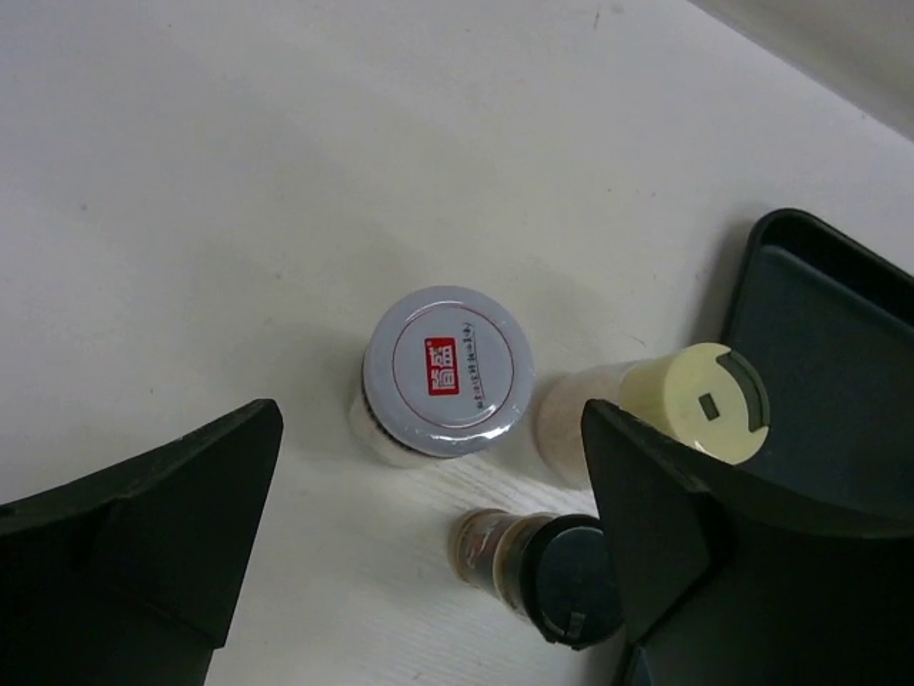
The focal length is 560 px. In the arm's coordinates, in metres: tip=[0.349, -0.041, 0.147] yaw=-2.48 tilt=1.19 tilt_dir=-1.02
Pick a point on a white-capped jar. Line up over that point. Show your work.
White-capped jar: at (446, 389)
Spot straight below the gripper: (396, 436)
Offset right in the image ~ 0.016 m
Offset up in the image ~ 0.017 m
Image right, in the arm's axes = (cos(yaw), sin(yaw)) = (cos(-2.48), sin(-2.48)) = (-0.789, -0.614)
Image up, in the arm's axes = (-sin(yaw), cos(yaw)) = (0.614, -0.789)
Move = offset right * image right + offset up * image up = 0.016 * (-0.789, -0.614) + 0.017 * (0.614, -0.789) = (-0.002, -0.023) m
New position = tip + move = (0.349, -0.041) + (-0.002, -0.023) = (0.347, -0.064) m
Distance to move = sqrt((-0.002)**2 + (-0.023)**2) = 0.023 m
Lined up before moving (within 0.02 m)? 0.023 >= 0.02, so no
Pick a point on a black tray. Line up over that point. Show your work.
Black tray: at (820, 315)
Spot straight below the gripper: (396, 436)
Offset right in the image ~ 0.298 m
Offset up in the image ~ 0.101 m
Image right, in the arm's axes = (cos(yaw), sin(yaw)) = (cos(-2.48), sin(-2.48)) = (-0.789, -0.614)
Image up, in the arm's axes = (-sin(yaw), cos(yaw)) = (0.614, -0.789)
Move = offset right * image right + offset up * image up = 0.298 * (-0.789, -0.614) + 0.101 * (0.614, -0.789) = (-0.173, -0.263) m
New position = tip + move = (0.349, -0.041) + (-0.173, -0.263) = (0.176, -0.304) m
Distance to move = sqrt((-0.173)**2 + (-0.263)**2) = 0.315 m
Lined up before moving (within 0.02 m)? 0.315 >= 0.02, so no
